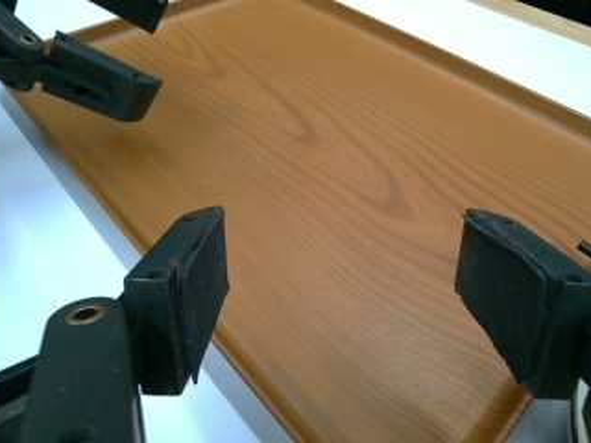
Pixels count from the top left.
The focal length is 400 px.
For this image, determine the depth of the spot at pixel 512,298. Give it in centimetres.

That's 8.1 cm.

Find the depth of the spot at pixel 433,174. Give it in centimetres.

23.5 cm or so.

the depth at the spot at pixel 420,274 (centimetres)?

19.2 cm, roughly.

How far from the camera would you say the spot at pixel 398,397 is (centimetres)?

Estimated at 15.6 cm.

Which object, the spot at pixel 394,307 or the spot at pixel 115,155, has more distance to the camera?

I'd go with the spot at pixel 115,155.

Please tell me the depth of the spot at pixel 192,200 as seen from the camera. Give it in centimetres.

I'd estimate 22.1 cm.

